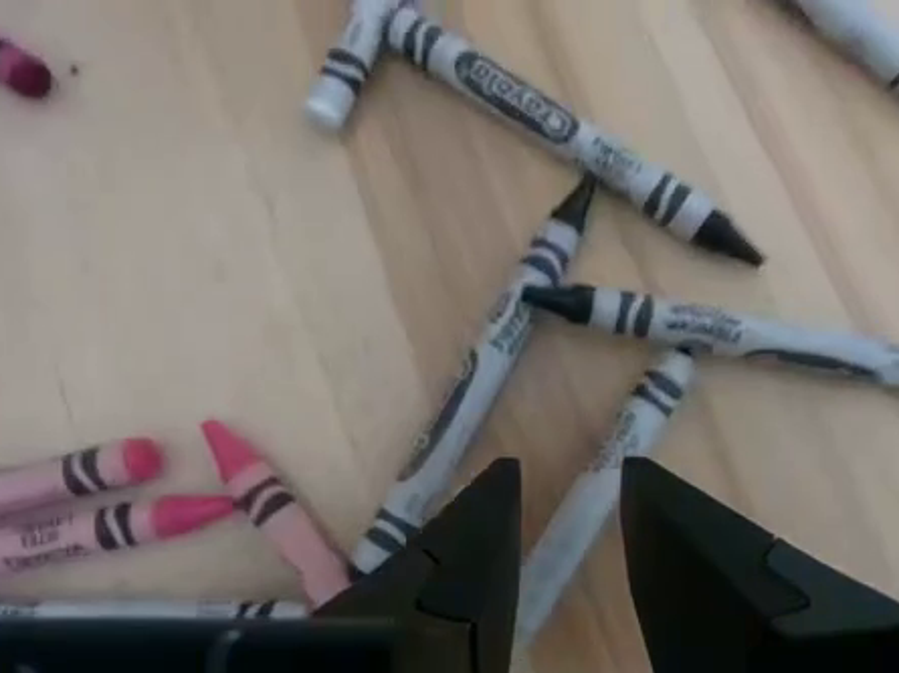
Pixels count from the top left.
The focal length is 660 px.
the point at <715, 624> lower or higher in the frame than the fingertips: Lower.
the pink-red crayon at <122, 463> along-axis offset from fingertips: 1.2 cm.
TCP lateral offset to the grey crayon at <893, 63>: Right 7.0 cm.
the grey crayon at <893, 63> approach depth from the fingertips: 5.7 cm.
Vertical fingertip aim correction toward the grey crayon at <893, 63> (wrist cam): Up.
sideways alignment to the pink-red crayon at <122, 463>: Left 8.5 cm.
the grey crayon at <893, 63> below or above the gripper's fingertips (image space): Above.
